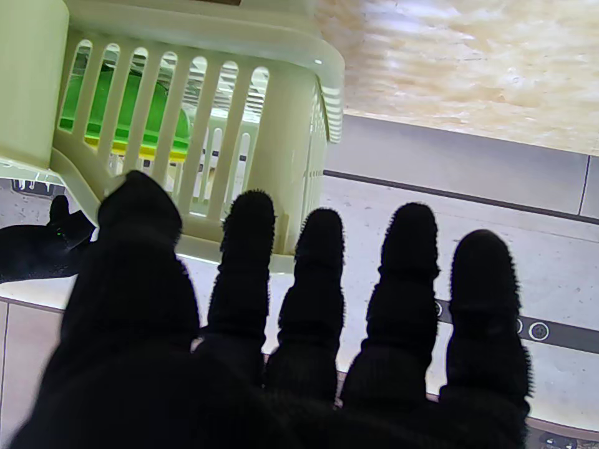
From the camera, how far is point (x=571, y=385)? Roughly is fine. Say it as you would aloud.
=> Five hundred twenty-two millimetres
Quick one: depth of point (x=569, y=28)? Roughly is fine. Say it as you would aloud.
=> Two hundred nineteen millimetres
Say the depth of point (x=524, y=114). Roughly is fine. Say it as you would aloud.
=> Three hundred seventy-five millimetres
